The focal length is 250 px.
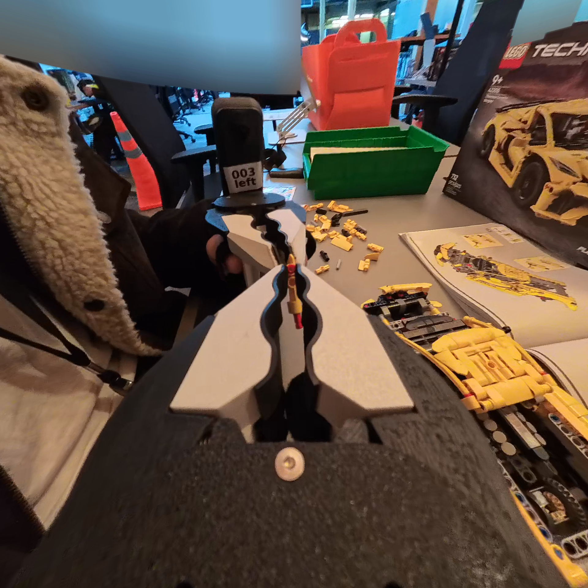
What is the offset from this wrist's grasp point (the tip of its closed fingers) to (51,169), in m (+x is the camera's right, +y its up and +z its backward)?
(-0.168, 0.071, -0.020)

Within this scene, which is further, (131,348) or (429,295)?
(429,295)

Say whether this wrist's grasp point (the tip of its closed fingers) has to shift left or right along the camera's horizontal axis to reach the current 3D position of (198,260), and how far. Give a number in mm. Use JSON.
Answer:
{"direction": "left", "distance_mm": 124}

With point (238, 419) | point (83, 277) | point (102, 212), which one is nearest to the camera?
point (238, 419)

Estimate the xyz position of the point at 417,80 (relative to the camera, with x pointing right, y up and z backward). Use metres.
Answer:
(1.374, 2.370, -2.737)

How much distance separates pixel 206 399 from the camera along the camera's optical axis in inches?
2.59

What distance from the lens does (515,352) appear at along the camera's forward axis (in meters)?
0.199

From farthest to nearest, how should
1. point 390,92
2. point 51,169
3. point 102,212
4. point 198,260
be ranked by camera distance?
point 390,92 > point 198,260 > point 102,212 > point 51,169

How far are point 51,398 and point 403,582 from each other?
0.275 meters

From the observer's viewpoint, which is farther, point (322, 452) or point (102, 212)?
point (102, 212)

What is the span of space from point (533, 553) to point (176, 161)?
1077 mm

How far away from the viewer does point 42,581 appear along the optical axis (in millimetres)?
39

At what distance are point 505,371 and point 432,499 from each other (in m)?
0.199

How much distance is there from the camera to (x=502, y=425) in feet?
0.617

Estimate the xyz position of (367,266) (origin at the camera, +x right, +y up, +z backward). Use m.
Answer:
(0.115, 0.043, -0.384)

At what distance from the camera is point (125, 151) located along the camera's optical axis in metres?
1.865

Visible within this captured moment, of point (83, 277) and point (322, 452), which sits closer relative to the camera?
point (322, 452)

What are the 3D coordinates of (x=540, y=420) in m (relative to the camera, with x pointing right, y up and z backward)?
(0.193, -0.099, -0.193)

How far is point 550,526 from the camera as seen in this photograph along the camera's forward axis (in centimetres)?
16.0

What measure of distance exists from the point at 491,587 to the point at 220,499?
44 mm

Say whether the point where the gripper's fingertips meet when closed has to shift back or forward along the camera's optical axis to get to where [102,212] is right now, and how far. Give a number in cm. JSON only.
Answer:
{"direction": "forward", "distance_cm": 8.6}

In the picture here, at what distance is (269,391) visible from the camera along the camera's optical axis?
7.2 centimetres

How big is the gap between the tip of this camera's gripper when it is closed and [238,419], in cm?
10.0

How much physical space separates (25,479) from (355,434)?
0.253 meters

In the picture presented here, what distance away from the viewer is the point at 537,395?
0.577 ft

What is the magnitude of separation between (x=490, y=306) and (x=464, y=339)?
12.5 centimetres

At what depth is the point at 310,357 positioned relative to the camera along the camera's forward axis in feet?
0.256
